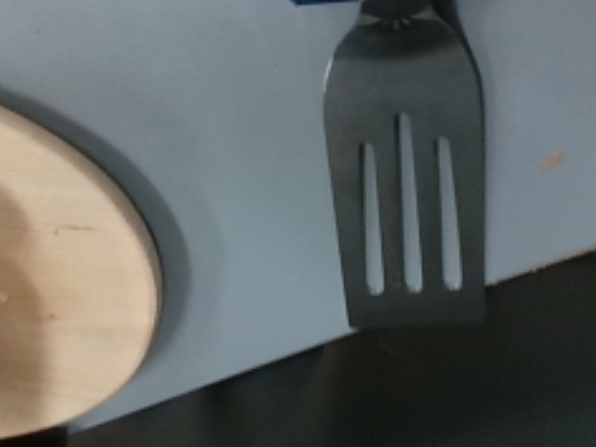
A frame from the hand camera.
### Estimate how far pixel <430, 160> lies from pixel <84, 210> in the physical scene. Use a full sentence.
The distance separating pixel <84, 210> and pixel <430, 160> is roughly 4 in.

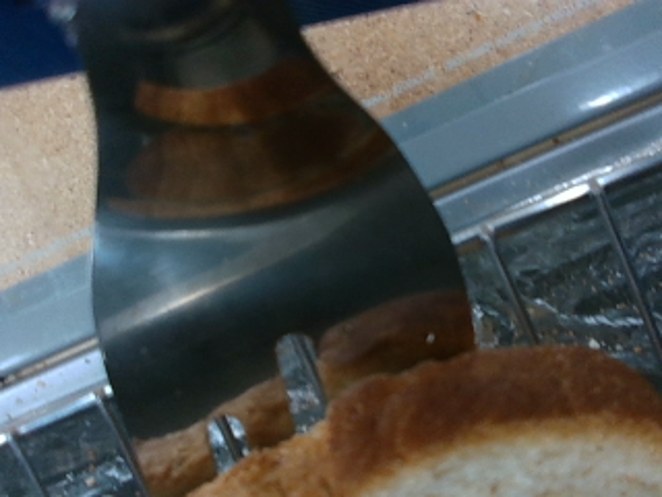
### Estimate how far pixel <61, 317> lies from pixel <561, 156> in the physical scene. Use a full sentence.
The distance separating pixel <561, 156> and pixel <61, 317> is roughly 5 in.

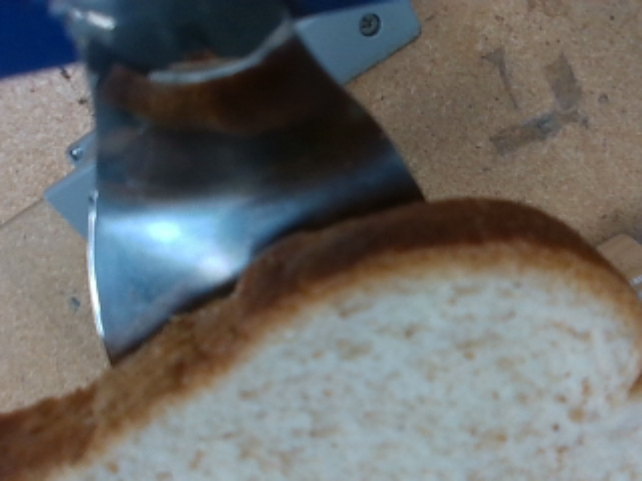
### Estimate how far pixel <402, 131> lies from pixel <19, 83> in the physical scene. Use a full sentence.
The distance separating pixel <19, 83> and pixel <402, 131> is roughly 6 in.

